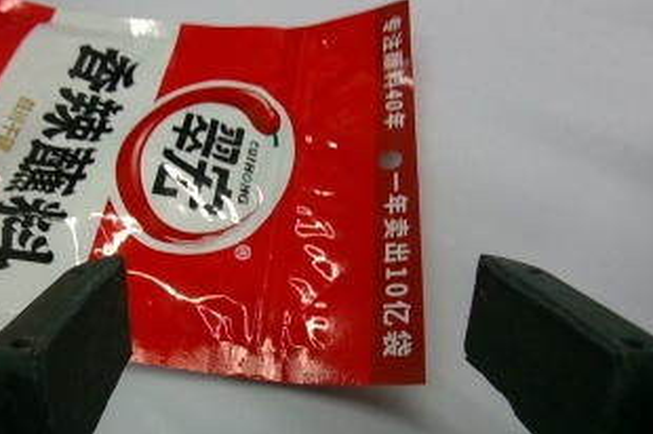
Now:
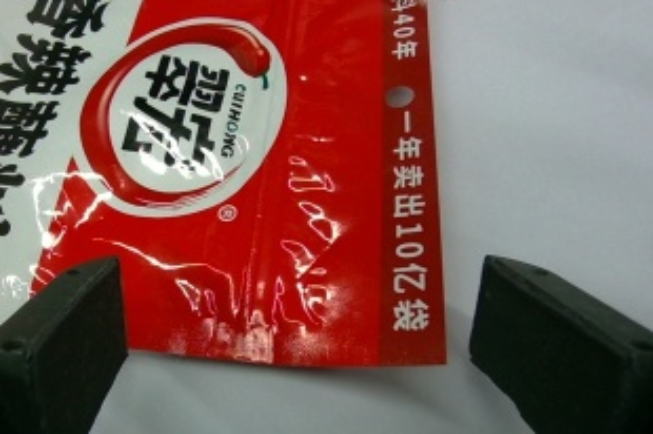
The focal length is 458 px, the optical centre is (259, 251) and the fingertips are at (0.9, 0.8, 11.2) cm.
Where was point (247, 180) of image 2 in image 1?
[260, 224]
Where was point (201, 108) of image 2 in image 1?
[220, 161]
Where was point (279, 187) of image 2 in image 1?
[287, 232]
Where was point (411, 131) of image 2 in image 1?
[399, 190]
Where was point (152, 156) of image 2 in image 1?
[178, 200]
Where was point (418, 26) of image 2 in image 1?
[406, 101]
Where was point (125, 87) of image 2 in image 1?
[154, 139]
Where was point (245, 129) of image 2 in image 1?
[259, 181]
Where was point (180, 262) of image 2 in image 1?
[202, 294]
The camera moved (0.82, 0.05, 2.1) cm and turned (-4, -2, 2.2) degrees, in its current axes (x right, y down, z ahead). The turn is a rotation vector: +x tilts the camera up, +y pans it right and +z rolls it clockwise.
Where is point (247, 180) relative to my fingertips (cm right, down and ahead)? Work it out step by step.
Match in image 1: (260, 224)
Lens distortion: small
Corrected for the turn = (260, 224) rotated by (4, 2, -2.2) degrees = (274, 191)
Shift in x = 274 - 247 = 27 px
Pixels from centre = 274 - 259 = 15 px
Depth = (focal length * move right - pixels from centre * move ahead) / shift = (458 * 0.82 - 15 * 2.1) / 27 = (375.56 - 31.5) / 27 = 344.06 / 27 = 12.7 cm
Right of the camera = (x - centre x) * depth / focal length = (247 - 259) * 12.7 / 458 = -0.3 cm
Down from the camera = (y - centre y) * depth / focal length = (180 - 251) * 12.7 / 458 = -2.0 cm
Offset = (right, down, depth) - fingertips = (-0.3, -2.0, 12.7) - (0.9, 0.8, 11.2) = (-1.2, -2.8, 1.5) cm
Would the fingertips close on that exact spot? no
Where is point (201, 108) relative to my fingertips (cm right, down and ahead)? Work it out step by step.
Match in image 1: (220, 161)
Lens distortion: small
Corrected for the turn = (220, 161) rotated by (4, 2, -2.2) degrees = (231, 129)
Shift in x = 231 - 201 = 30 px
Pixels from centre = 231 - 259 = -28 px
Depth = (focal length * move right - pixels from centre * move ahead) / shift = (458 * 0.82 - (-28) * 2.1) / 30 = (375.56 - (-58.8)) / 30 = 434.36 / 30 = 14.5 cm
Right of the camera = (x - centre x) * depth / focal length = (201 - 259) * 14.5 / 458 = -1.8 cm
Down from the camera = (y - centre y) * depth / focal length = (108 - 251) * 14.5 / 458 = -4.5 cm
Offset = (right, down, depth) - fingertips = (-1.8, -4.5, 14.5) - (0.9, 0.8, 11.2) = (-2.7, -5.3, 3.3) cm
Would the fingertips close on that exact spot? no
